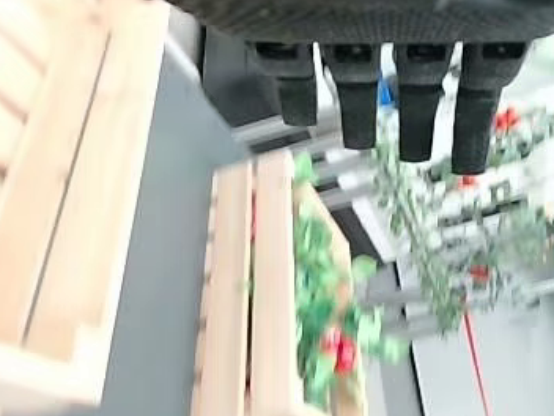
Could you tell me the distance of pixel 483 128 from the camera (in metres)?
0.14

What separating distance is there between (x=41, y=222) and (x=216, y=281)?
30.7cm

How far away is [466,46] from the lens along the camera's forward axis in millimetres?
112

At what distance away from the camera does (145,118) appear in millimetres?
415

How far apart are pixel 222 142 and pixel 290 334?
0.38 metres

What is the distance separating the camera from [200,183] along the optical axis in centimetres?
74.1

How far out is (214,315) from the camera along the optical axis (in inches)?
25.28

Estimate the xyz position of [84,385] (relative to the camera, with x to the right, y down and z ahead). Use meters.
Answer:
(-0.102, 0.097, 0.300)

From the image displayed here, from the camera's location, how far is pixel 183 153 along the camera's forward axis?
0.72 metres

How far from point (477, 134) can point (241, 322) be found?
0.51m

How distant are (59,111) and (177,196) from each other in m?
0.24

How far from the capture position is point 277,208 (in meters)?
0.70

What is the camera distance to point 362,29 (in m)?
0.07

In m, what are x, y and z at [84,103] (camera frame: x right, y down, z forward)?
(-0.156, -0.089, 0.447)

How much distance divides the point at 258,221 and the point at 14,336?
0.39 meters

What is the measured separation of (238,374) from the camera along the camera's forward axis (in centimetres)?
59.1

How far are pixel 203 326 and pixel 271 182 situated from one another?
8.71 inches

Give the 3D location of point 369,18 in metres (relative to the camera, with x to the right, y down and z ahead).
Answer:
(0.013, -0.026, 0.064)
